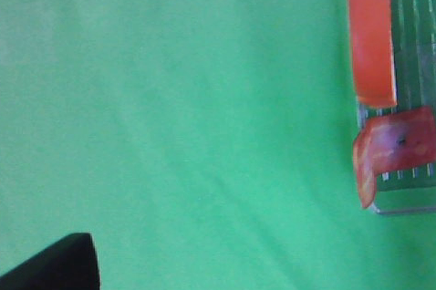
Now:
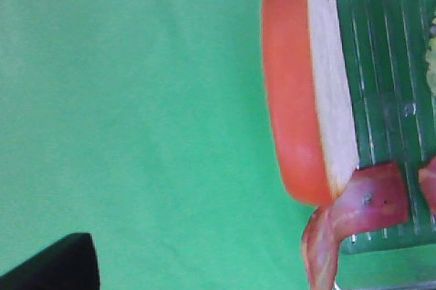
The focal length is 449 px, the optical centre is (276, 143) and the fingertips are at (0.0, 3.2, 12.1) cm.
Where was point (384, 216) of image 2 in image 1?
[416, 156]
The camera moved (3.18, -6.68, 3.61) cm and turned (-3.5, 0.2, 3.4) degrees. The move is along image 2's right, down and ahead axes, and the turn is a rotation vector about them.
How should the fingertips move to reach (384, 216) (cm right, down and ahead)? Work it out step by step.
Match in image 1: (416, 156)
Lens distortion: small
Corrected for the turn = (416, 156) rotated by (3.5, -0.2, -3.4) degrees = (414, 120)
Shift in y = 120 - 216 = -96 px
Pixels from centre = 120 - 143 = -23 px
Depth = (focal length * move down - pixels from centre * move ahead) / shift = (449 * (-6.68) - (-23) * 3.61) / (-96) = (-2999.32 - (-83.03)) / (-96) = -2916.29 / (-96) = 30.4 cm
Right of the camera = (x - centre x) * depth / focal length = (384 - 276) * 30.4 / 449 = 7.3 cm
Down from the camera = (y - centre y) * depth / focal length = (216 - 143) * 30.4 / 449 = 4.9 cm
Offset = (right, down, depth) - fingertips = (7.3, 4.9, 30.4) - (0.0, 3.2, 12.1) = (7.3, 1.7, 18.3) cm
If I closed now, would that point be between the fingertips? no
